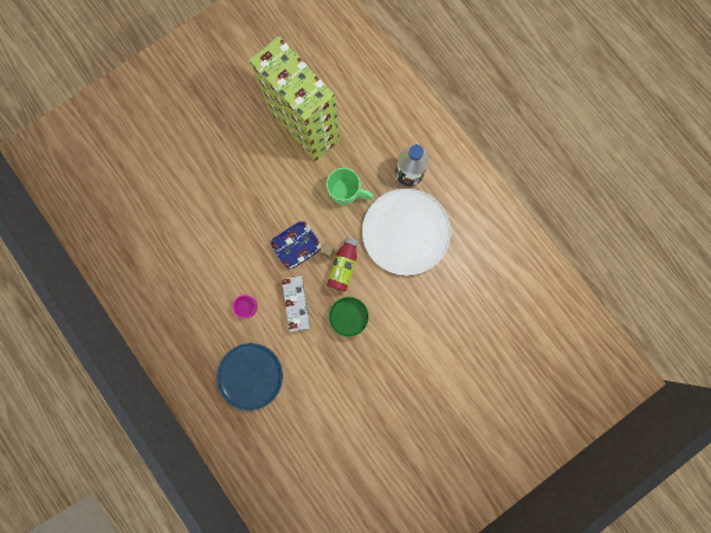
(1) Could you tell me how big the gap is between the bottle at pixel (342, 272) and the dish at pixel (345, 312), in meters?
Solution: 0.012 metres.
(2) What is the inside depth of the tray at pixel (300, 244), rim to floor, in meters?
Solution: 0.013 metres.
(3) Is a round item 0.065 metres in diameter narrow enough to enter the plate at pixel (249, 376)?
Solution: Yes.
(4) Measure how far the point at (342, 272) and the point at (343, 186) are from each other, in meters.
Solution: 0.214 metres.
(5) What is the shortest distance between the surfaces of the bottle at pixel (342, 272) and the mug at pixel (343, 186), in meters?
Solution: 0.078 metres.
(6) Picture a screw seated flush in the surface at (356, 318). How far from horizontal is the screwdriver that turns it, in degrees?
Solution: 89 degrees.
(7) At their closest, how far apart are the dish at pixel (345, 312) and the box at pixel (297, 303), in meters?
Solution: 0.046 metres.
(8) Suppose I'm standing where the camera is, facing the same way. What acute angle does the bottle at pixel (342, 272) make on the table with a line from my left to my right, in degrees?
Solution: 72 degrees.
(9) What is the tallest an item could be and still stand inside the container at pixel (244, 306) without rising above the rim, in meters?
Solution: 0.018 metres.
